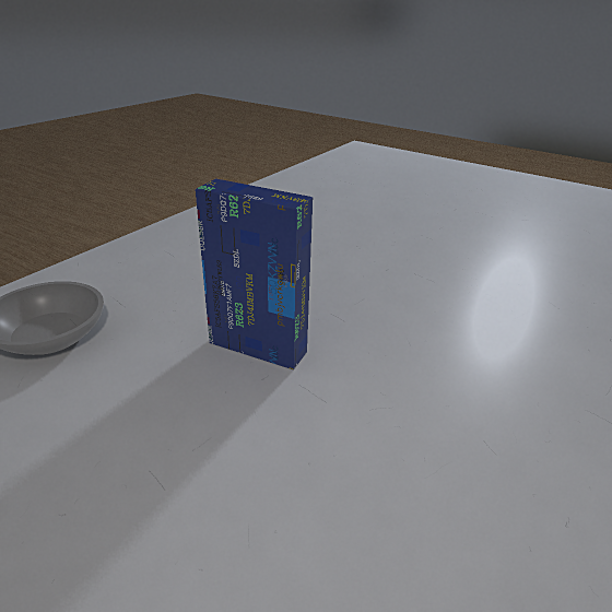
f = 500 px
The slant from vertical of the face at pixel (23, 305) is 38°.
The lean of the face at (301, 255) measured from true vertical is 0°.
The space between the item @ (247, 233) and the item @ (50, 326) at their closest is 0.096 metres.
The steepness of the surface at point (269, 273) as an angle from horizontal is 90°.
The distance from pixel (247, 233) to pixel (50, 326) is 0.223 metres.
